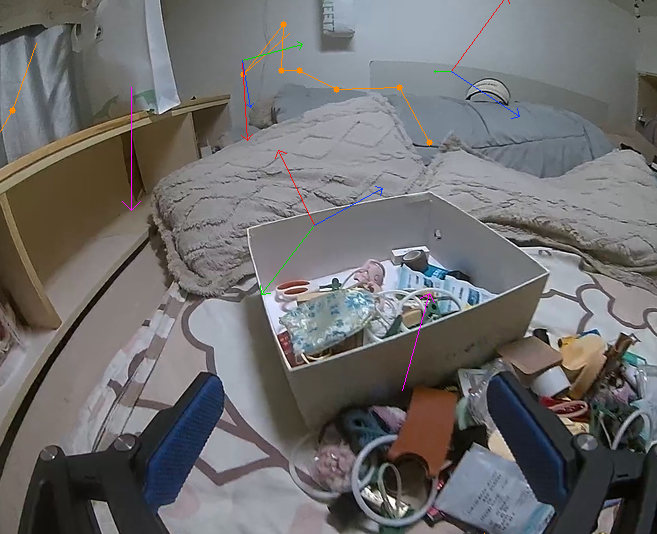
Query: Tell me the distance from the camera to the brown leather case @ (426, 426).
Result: Approximately 239 millimeters
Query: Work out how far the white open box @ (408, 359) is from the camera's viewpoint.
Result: Approximately 268 millimeters
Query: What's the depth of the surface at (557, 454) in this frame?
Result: Approximately 53 millimeters
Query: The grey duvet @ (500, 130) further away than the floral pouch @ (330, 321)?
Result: Yes
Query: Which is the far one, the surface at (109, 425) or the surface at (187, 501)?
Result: The surface at (109, 425)
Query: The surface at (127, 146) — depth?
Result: Approximately 857 millimeters
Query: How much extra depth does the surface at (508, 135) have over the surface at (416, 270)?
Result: Approximately 309 millimeters
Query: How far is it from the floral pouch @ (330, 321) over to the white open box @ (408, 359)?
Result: Approximately 100 millimeters
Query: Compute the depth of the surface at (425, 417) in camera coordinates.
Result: Approximately 248 millimeters
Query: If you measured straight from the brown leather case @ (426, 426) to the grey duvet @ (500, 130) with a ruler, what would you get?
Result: Approximately 898 millimeters
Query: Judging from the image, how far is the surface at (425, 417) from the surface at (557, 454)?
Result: Approximately 215 millimeters
